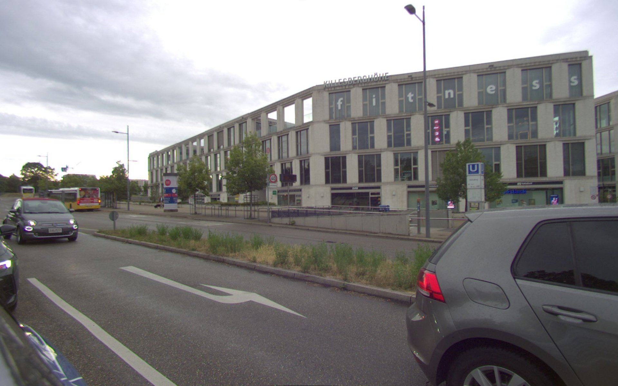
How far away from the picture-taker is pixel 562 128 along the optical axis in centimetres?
3591

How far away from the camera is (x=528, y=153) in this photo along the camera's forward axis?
33.9 metres

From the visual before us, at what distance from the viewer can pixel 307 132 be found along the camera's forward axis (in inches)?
1672

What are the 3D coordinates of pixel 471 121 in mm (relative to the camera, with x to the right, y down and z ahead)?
(18564, -7607, 35710)

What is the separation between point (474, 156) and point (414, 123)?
11.2m

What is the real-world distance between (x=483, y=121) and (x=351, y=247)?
1225 inches

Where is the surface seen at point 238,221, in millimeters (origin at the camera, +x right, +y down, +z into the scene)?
(-4721, 2095, 23054)

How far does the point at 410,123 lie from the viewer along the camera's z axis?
37.6 meters

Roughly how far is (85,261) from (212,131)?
58840 mm

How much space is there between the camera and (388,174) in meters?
37.9

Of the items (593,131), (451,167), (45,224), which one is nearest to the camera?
(45,224)

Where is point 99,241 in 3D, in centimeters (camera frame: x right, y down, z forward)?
(-764, 179, 1199)

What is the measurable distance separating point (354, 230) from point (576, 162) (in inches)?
1184

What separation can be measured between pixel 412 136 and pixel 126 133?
34.5m

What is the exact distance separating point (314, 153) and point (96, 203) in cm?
2907

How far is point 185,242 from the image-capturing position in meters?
9.23

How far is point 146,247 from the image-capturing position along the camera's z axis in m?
10.1

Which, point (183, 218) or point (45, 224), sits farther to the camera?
point (183, 218)

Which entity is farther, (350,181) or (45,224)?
(350,181)

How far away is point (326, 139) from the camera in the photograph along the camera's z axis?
4035cm

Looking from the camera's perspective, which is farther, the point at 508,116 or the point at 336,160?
the point at 336,160

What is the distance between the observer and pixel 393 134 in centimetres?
3829

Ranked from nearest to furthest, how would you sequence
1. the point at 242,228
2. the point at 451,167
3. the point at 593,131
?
1. the point at 242,228
2. the point at 451,167
3. the point at 593,131
